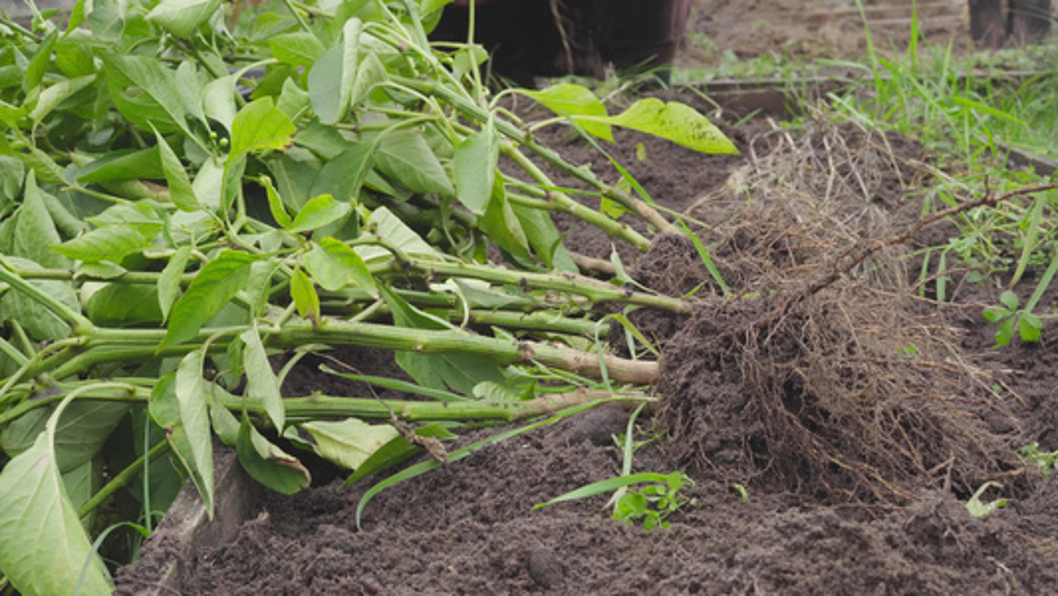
Query: From this photo, how wide is the small green sprout at [1013, 320] in mm? Reply in plain English.
Result: Side to side, the width of the small green sprout at [1013, 320] is about 43 mm.
Query: What gripper opening do I need for the thick green stem at [374, 404] in mm? Reply in plain English.
Result: The width of the thick green stem at [374, 404] is 11 mm.
Query: Estimate the distance from the camera to the plant stem at [368, 338]. In mm, please. Reply in plain English.
Result: By my estimate, the plant stem at [368, 338] is 961 mm from the camera.
